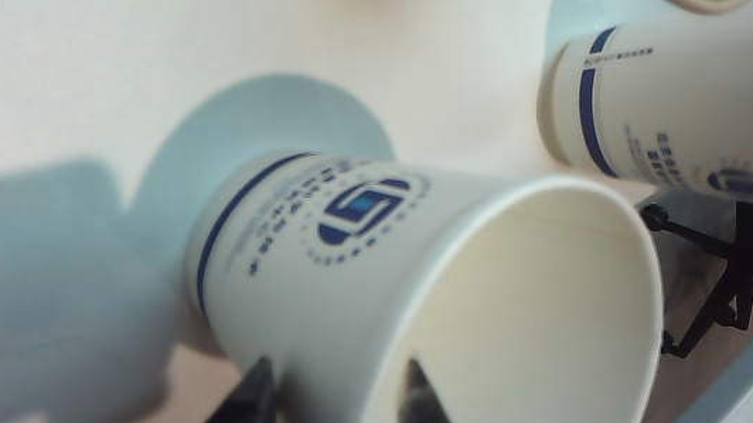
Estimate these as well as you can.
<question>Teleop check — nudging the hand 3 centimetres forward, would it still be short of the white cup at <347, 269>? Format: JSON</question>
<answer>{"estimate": false}</answer>
